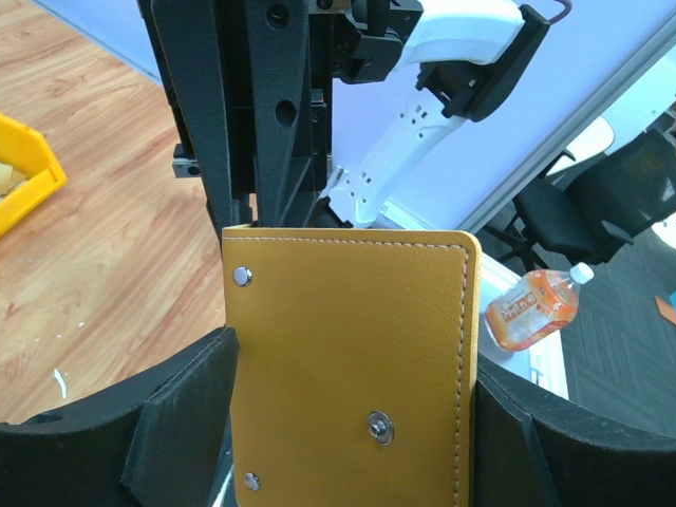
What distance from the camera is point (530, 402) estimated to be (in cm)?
7.4

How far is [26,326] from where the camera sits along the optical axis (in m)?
0.472

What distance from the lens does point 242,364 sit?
0.439 ft

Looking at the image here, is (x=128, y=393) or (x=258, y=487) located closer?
(x=128, y=393)

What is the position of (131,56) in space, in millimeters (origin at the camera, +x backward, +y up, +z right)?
(-835, 366, -384)

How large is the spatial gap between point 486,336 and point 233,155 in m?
0.764

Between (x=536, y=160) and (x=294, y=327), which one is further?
(x=536, y=160)

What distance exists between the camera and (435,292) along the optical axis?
105 millimetres

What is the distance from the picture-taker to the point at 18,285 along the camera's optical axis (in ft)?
1.615

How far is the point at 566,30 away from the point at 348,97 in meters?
0.373

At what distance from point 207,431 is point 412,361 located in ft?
0.168

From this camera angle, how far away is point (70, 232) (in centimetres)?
56.1

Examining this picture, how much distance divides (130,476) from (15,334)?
1.656ft

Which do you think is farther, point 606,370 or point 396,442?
point 606,370

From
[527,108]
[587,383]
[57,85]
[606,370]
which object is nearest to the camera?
[57,85]

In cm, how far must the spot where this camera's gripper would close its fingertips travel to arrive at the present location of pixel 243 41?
9.9

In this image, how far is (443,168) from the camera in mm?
905

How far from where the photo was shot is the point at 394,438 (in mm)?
111

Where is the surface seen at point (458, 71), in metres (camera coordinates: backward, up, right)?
(-0.488, 0.193, 0.128)

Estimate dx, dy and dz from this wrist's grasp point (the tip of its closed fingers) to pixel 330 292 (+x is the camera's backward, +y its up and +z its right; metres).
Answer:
(0.030, 0.010, 0.003)

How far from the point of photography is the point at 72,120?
0.670 meters

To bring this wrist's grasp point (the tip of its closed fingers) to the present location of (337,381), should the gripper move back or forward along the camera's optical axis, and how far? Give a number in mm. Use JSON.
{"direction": "back", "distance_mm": 29}

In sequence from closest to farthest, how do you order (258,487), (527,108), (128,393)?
(128,393) → (258,487) → (527,108)

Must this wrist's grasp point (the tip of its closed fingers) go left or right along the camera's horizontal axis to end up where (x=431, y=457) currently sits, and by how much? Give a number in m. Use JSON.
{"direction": "right", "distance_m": 0.027}

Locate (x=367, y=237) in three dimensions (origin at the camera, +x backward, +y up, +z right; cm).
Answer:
(-11.3, 0.4, 0.7)

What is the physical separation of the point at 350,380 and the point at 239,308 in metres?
0.040

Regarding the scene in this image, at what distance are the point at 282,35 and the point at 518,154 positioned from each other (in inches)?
30.67
